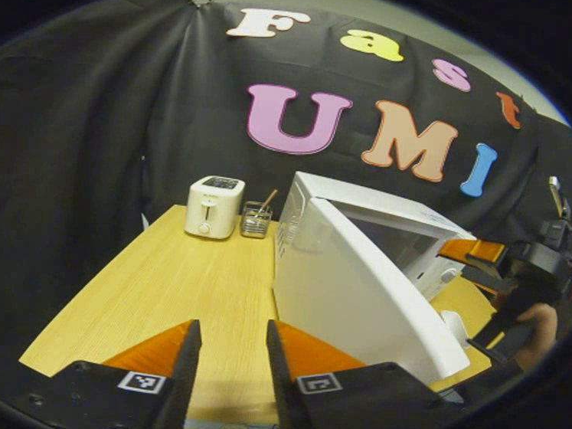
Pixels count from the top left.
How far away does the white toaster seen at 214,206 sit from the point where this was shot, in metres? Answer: 0.553 m
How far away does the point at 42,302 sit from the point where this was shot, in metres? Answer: 0.320 m
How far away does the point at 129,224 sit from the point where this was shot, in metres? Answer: 0.699 m
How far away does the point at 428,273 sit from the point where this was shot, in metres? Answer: 0.467 m
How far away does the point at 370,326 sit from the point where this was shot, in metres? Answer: 0.167 m
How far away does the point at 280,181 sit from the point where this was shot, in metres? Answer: 0.765 m
